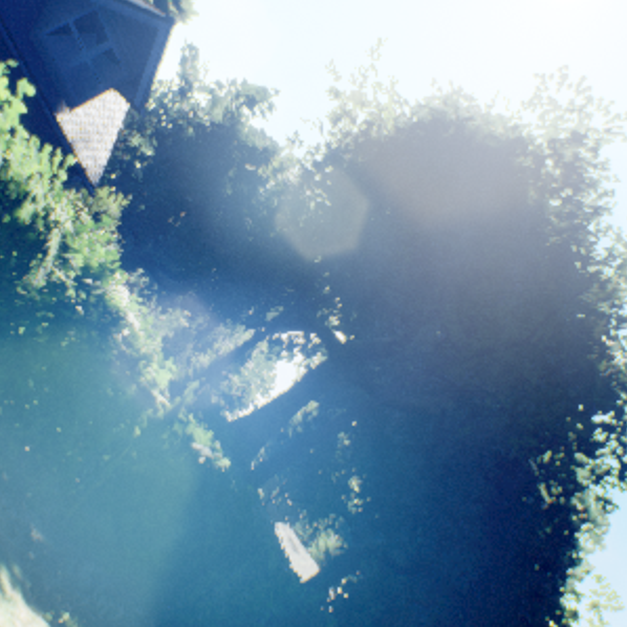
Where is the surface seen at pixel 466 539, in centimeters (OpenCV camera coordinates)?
(922, 1375, 4299)

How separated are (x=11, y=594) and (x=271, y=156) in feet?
192

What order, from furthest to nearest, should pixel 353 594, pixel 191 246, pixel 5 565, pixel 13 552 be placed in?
1. pixel 191 246
2. pixel 353 594
3. pixel 13 552
4. pixel 5 565

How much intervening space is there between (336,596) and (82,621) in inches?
551

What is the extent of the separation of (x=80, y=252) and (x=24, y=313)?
0.85 meters

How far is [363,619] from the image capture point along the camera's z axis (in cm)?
1907

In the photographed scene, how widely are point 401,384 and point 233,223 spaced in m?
32.3

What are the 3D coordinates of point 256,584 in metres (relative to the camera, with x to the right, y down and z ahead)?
(-1.01, 4.61, 11.77)

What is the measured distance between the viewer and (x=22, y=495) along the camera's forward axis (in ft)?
26.1

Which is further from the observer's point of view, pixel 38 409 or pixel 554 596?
pixel 554 596

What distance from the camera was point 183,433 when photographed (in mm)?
8799

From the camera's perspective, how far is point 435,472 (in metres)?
47.1

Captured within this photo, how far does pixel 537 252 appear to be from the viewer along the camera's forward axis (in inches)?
1492

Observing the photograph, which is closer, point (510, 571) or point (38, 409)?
point (38, 409)

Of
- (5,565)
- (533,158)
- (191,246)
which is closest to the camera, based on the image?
(5,565)

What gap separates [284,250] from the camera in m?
43.5

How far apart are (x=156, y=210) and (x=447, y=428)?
32865 mm

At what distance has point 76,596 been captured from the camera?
24.8 ft

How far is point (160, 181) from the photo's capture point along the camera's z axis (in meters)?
60.8

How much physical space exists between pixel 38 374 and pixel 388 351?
35499 mm

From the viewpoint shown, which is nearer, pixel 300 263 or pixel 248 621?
pixel 248 621

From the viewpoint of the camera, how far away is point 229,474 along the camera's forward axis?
10.2 metres

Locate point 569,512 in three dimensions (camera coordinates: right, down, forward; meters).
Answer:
(15.53, 12.08, 43.49)
